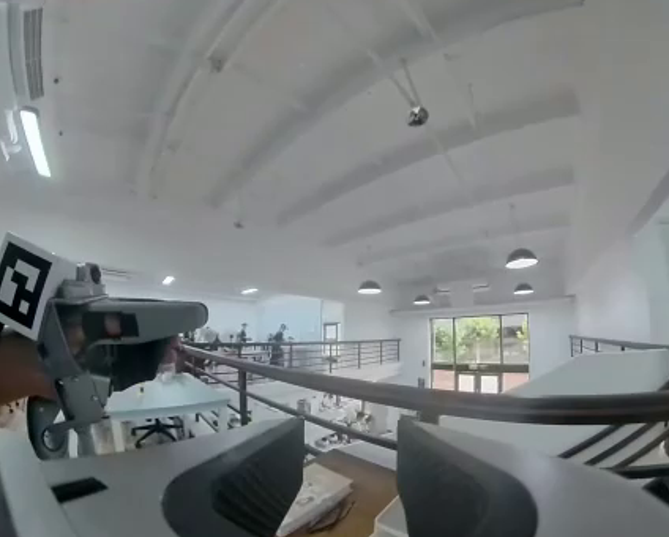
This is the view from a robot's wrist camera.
What's the z-distance of the surface at (281, 139) from the camera in m?
3.09 m

Could you work out the distance between the surface at (341, 215) and the surface at (281, 139) in m?
2.54 m

How far away from the viewer does the surface at (317, 105) sit in m?
2.65 m

How far off is the surface at (488, 165) from whoever took this picture in m?
3.36 m

What's the range from the camera to the surface at (532, 131) in m?
2.51 m

which one closer to camera, the surface at (436, 187) or the surface at (341, 215)?
The surface at (436, 187)

What's the distance to the surface at (240, 123) from the camera position in m?
2.89 m

